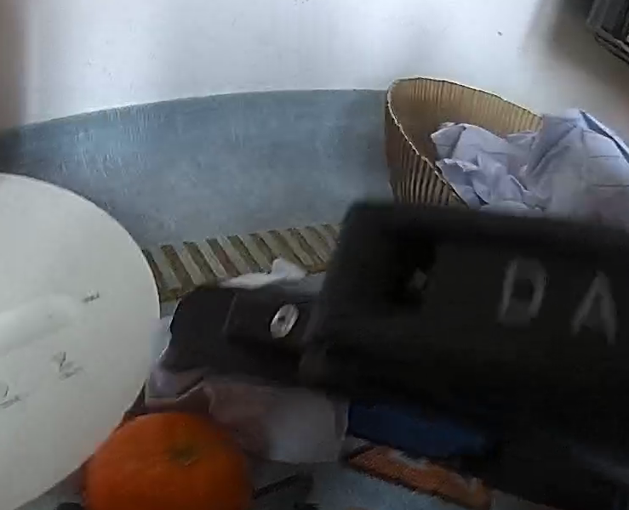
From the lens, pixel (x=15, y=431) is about 10.6 cm away.
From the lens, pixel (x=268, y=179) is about 26.5 cm away.
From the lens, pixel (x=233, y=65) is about 27.0 cm away.
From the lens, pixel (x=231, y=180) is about 25.4 cm away.
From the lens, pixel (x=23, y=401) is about 11.3 cm away.
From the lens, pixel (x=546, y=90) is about 45.4 cm away.
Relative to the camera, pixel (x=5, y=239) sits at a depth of 15.6 cm.
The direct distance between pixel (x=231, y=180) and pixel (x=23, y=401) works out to 16.2 cm.
